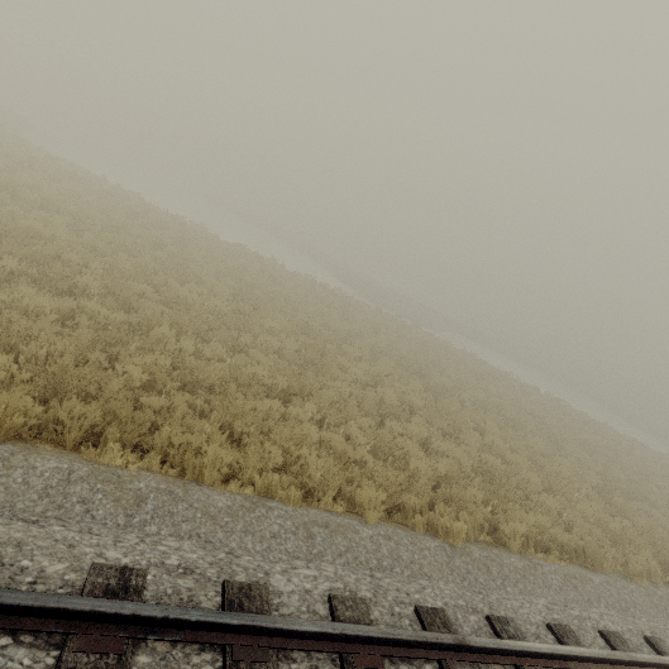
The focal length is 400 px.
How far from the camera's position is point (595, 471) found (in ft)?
52.5

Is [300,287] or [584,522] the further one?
[300,287]

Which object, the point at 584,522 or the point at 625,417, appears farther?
the point at 625,417

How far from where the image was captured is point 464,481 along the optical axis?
29.0 ft

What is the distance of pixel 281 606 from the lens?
3714 mm

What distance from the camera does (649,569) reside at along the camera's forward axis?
9.20 m

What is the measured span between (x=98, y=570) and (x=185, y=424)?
10.2ft

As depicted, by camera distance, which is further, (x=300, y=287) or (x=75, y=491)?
(x=300, y=287)

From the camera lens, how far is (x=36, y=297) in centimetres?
696

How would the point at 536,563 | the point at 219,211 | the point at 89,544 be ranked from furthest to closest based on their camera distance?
1. the point at 219,211
2. the point at 536,563
3. the point at 89,544

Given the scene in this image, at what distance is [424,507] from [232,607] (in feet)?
14.5

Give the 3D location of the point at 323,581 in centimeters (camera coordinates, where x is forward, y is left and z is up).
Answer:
(420, 11, -255)

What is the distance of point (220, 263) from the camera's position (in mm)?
18900

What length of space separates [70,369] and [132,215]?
15366mm

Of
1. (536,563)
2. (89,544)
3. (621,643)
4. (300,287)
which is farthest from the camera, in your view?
(300,287)

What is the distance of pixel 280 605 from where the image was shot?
146 inches

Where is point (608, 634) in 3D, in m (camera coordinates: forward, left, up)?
(5.58, -3.80, -4.15)

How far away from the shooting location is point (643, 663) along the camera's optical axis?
5.09 m

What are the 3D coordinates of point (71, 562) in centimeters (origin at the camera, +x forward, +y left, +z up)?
(322, 206, -179)

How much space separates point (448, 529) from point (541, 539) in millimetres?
3429
